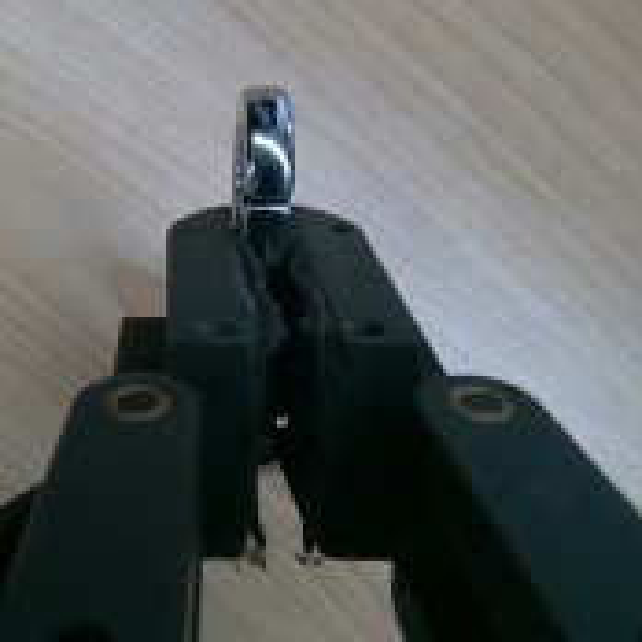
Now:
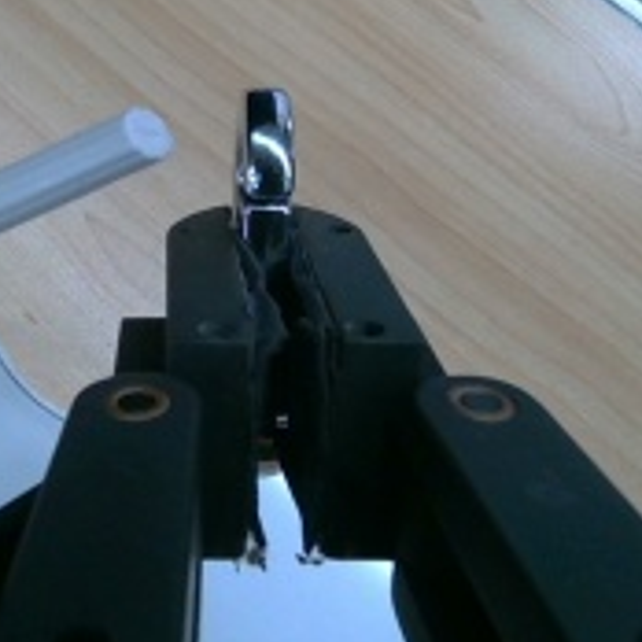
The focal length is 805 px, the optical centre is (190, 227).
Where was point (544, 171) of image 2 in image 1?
out of view
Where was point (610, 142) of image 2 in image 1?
out of view
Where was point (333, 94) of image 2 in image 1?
out of view
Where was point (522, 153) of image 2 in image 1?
out of view
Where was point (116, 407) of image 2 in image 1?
on the gripper
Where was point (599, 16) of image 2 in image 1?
out of view
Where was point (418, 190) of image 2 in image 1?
out of view
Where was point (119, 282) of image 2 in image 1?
out of view
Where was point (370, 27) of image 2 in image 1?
out of view
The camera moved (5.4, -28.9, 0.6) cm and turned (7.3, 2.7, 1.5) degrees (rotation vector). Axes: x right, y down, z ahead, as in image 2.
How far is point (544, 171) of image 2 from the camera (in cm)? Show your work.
Same point in image 1: out of view, so can't triangulate
Depth ~ 29.7 cm
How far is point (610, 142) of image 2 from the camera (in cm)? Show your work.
Same point in image 1: out of view, so can't triangulate
Depth ~ 30.5 cm
